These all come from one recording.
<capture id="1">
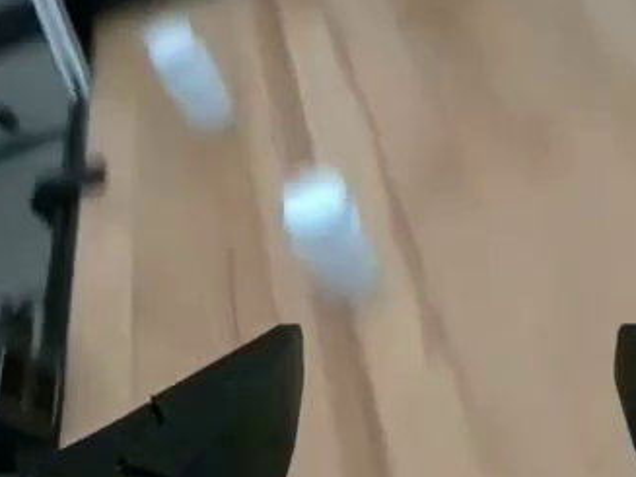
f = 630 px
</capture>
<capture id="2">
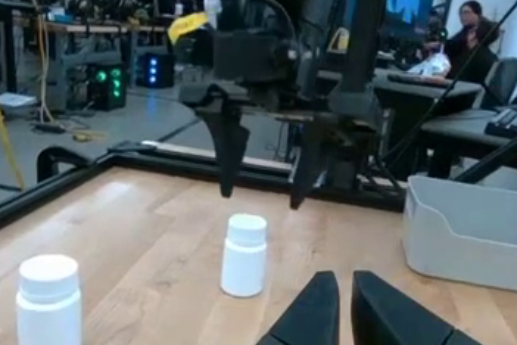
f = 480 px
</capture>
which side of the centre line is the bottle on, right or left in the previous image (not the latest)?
left
